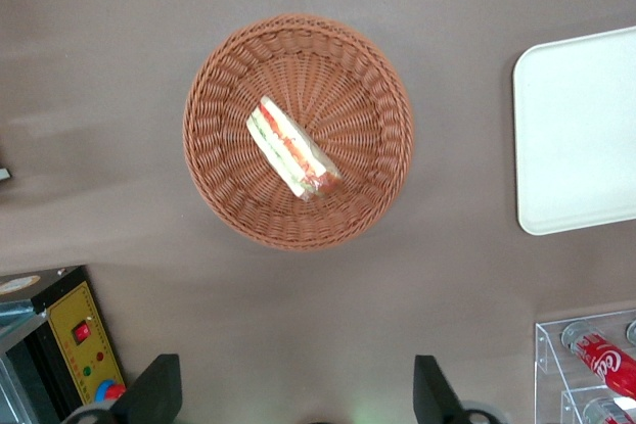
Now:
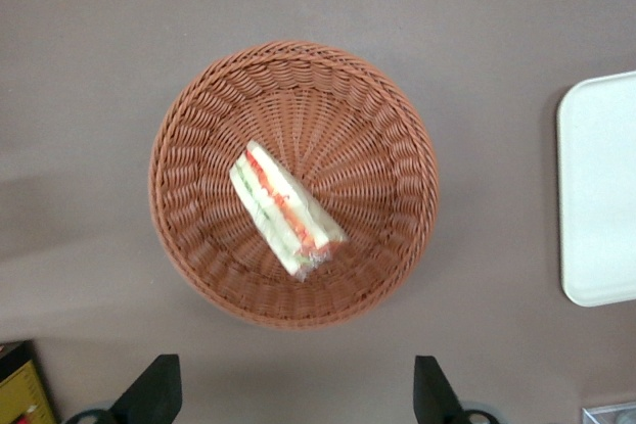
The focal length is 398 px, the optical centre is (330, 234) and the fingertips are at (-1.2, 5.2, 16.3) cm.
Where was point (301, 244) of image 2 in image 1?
[305, 174]
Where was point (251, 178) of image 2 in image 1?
[264, 125]
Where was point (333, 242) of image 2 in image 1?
[330, 174]
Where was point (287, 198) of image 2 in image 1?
[294, 140]
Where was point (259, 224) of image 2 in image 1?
[271, 160]
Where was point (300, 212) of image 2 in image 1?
[304, 150]
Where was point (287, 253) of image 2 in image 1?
[294, 181]
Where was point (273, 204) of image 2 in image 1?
[282, 145]
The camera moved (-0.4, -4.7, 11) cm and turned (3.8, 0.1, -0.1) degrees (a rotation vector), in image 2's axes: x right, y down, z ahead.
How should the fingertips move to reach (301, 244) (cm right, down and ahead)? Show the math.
In image 1: (305, 174)
Lens distortion: small
Without the rotation = (305, 174) rotated by (-3.8, -0.1, 0.1) degrees = (305, 201)
Disparity in y = 201 - 244 = -43 px
Pixels from centre = 201 - 234 = -33 px
Depth = (focal length * move down - pixels from centre * move ahead) / disparity = (398 * (-4.7) - (-33) * 11) / (-43) = (-1870.6 - (-363)) / (-43) = -1507.6 / (-43) = 35.1 cm
Right of the camera = (x - centre x) * depth / focal length = (301 - 330) * 35.1 / 398 = -2.6 cm
Down from the camera = (y - centre y) * depth / focal length = (244 - 234) * 35.1 / 398 = 0.9 cm
Offset = (right, down, depth) - fingertips = (-2.6, 0.9, 35.1) - (-1.2, 5.2, 16.3) = (-1.4, -4.3, 18.8) cm
Is that point where the fingertips would close? no
